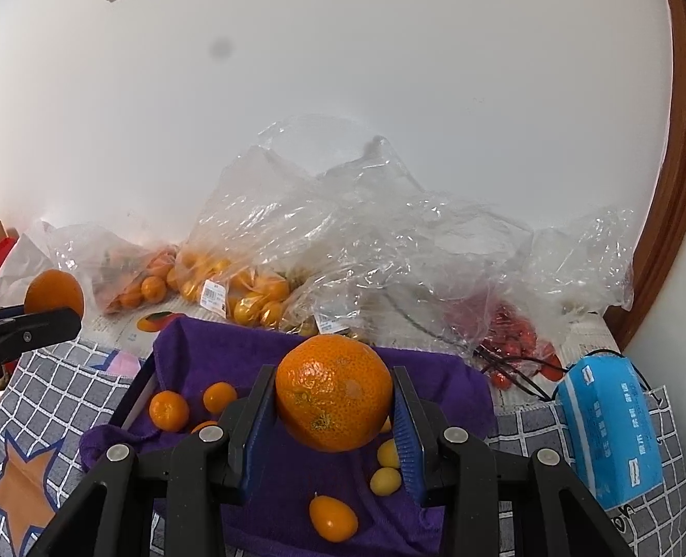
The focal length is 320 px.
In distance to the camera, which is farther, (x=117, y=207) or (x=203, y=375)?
(x=117, y=207)

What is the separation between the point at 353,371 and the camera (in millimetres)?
99

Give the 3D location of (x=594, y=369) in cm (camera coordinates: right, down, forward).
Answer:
(24.2, 8.3, 22.5)

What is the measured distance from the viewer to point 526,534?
0.154ft

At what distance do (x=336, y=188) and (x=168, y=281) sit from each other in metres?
0.284

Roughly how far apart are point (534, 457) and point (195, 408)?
308mm

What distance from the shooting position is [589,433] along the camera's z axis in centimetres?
20.2

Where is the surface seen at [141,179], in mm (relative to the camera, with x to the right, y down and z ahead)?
(-317, -161, 415)

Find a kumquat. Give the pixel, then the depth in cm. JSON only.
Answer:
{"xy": [333, 518], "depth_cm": 18.4}

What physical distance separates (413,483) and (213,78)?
1.427ft

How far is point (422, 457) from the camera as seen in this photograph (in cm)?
6.9

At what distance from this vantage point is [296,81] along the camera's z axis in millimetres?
319

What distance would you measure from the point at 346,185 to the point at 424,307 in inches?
6.34

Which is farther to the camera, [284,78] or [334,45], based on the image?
[284,78]

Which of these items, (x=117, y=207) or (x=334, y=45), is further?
(x=117, y=207)

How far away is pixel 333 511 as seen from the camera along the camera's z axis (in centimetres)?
18.9

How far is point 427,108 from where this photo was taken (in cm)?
31.9

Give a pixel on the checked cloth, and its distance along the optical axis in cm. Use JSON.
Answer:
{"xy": [524, 423], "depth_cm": 25.7}

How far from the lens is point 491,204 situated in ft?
1.223
